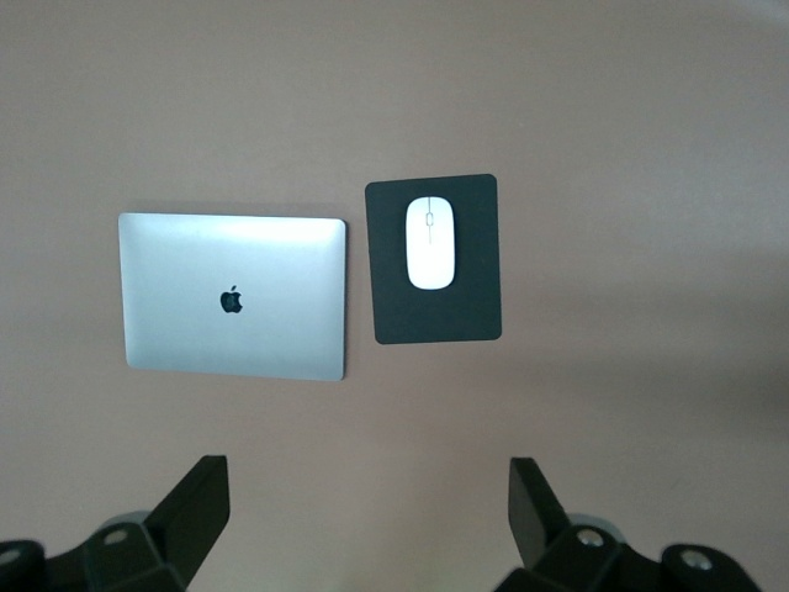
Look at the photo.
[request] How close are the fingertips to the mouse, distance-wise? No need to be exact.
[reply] It measures 18 inches.
